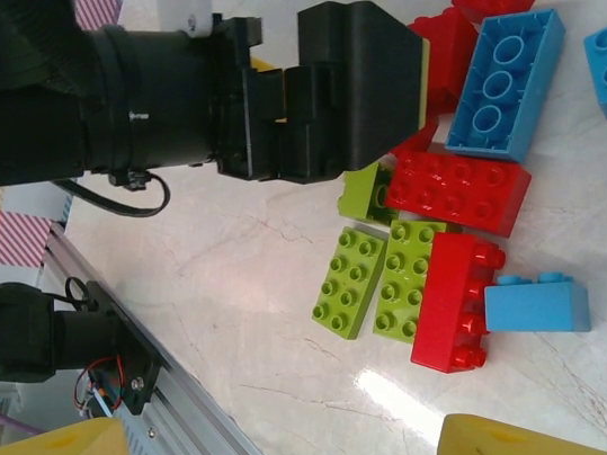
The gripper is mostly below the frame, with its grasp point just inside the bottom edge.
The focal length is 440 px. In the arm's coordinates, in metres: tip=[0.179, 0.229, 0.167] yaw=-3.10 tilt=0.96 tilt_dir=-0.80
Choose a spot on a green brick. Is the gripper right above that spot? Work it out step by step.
Green brick: pixel (355, 267)
Spot straight below the gripper: (518, 393)
Offset right in the picture: about -0.078 m
Offset up in the picture: about 0.069 m
Picture right, in the arm's axes = (cos(yaw), sin(yaw)) = (cos(-3.10), sin(-3.10)) = (-0.999, -0.042)
Picture up, in the arm's axes = (-sin(yaw), cos(yaw)) = (0.042, -0.999)
Move = offset right * picture right + offset up * picture up = -0.078 * (-0.999, -0.042) + 0.069 * (0.042, -0.999) = (0.081, -0.066) m
New position = tip + move = (0.179, 0.229) + (0.081, -0.066) = (0.260, 0.163) m
Distance to move = sqrt(0.081^2 + (-0.066)^2) = 0.104 m
Lined up (within 0.02 m)? 0.104 >= 0.02, so no
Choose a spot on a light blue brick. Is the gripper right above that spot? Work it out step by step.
Light blue brick: pixel (518, 50)
Spot straight below the gripper: (518, 393)
Offset right in the picture: about 0.024 m
Offset up in the picture: about 0.157 m
Picture right, in the arm's axes = (cos(yaw), sin(yaw)) = (cos(-3.10), sin(-3.10)) = (-0.999, -0.042)
Picture up, in the arm's axes = (-sin(yaw), cos(yaw)) = (0.042, -0.999)
Move = offset right * picture right + offset up * picture up = 0.024 * (-0.999, -0.042) + 0.157 * (0.042, -0.999) = (-0.017, -0.158) m
New position = tip + move = (0.179, 0.229) + (-0.017, -0.158) = (0.162, 0.071) m
Distance to move = sqrt((-0.017)^2 + (-0.158)^2) = 0.159 m
Lined up (within 0.02 m)? 0.159 >= 0.02, so no
